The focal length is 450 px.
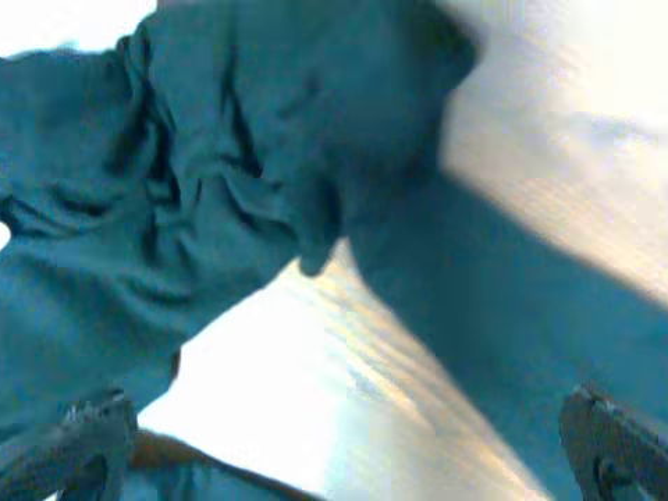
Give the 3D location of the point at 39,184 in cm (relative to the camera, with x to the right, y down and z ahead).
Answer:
(-15.6, -3.5, 24.3)

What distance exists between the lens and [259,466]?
11.79 inches

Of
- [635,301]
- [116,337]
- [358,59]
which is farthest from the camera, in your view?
[635,301]

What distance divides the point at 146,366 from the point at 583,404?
10.33 inches

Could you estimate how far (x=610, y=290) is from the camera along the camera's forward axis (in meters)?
0.323

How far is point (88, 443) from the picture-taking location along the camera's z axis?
8.1cm

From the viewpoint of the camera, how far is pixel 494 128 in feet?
1.088

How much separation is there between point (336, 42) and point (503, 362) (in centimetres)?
24.8

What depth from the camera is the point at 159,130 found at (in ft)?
0.928

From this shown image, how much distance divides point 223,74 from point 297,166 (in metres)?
0.073

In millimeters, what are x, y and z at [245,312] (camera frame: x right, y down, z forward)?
(-59, 42, 309)

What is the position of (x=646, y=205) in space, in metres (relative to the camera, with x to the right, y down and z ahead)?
(0.237, -0.034, 0.332)

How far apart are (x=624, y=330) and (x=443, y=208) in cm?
16.0

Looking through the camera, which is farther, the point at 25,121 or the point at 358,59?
the point at 358,59

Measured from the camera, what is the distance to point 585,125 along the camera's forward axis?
33.6 centimetres

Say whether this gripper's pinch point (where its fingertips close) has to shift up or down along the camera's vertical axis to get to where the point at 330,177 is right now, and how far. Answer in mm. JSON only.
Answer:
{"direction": "up", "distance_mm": 79}

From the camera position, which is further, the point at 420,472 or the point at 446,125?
the point at 446,125

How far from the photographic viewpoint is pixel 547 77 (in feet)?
1.109

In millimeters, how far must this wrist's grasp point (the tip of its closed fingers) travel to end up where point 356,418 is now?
226

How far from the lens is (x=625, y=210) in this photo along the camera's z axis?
33.1cm

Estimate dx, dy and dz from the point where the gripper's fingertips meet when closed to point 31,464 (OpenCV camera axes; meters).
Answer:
(-0.047, -0.002, -0.028)

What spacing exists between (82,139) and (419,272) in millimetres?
220

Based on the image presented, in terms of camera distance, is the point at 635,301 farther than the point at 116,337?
Yes

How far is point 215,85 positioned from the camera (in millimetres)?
280

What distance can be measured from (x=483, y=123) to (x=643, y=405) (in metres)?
0.236

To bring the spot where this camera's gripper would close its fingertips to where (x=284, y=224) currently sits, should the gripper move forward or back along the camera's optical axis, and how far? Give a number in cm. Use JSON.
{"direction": "forward", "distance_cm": 18.3}

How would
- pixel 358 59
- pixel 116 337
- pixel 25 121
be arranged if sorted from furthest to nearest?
pixel 358 59, pixel 116 337, pixel 25 121
